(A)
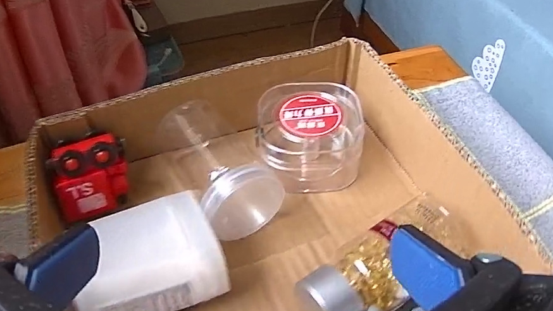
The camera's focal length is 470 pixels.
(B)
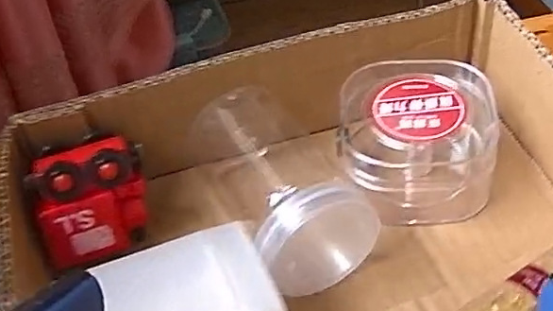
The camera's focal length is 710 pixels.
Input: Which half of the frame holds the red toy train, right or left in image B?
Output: Left.
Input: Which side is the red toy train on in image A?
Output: Left.
